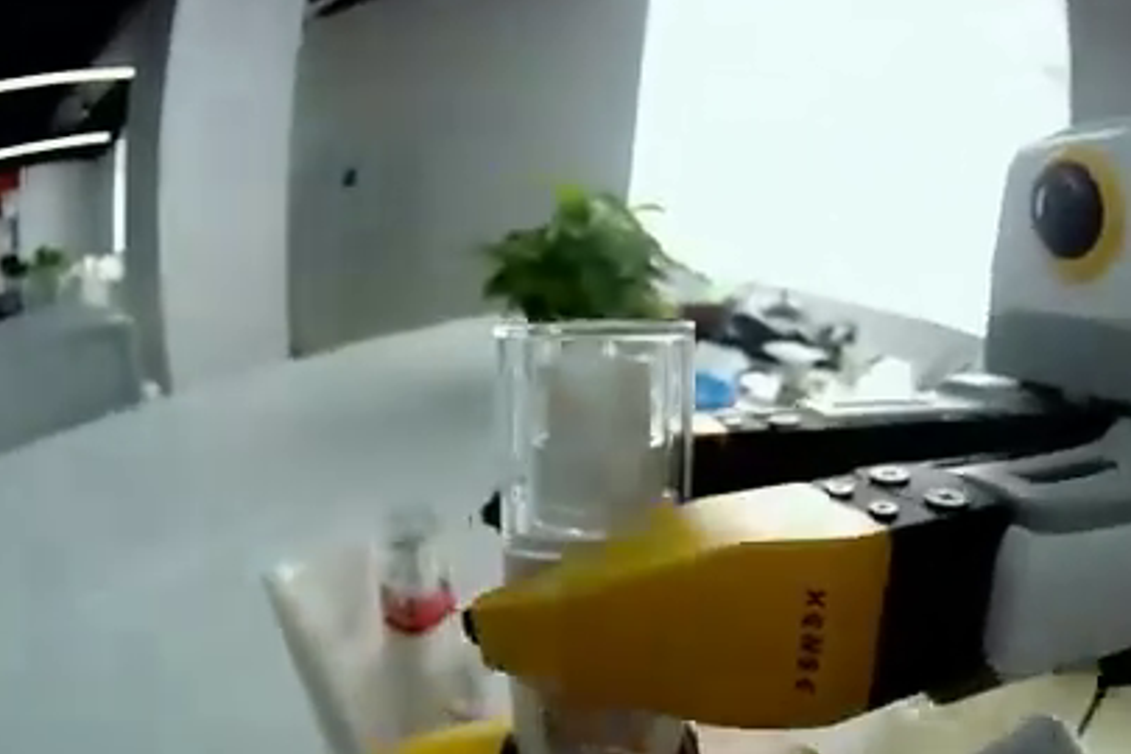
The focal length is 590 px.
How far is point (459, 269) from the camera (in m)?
2.735
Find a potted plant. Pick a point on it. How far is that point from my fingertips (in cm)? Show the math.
Where the fingertips would meet: at (563, 697), depth: about 12.4 cm
Potted plant: at (587, 263), depth: about 94.0 cm
Ahead = object depth - fingertip depth = 94.0 - 12.4 = 81.6 cm
Right of the fingertips: about 2.4 cm
Down from the fingertips: about -38.9 cm
Distance = sqrt(ahead^2 + right^2 + down^2) = sqrt(81.6^2 + 2.4^2 + (-38.9)^2) = 90.4 cm
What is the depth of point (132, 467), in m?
0.649
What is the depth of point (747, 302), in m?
1.438
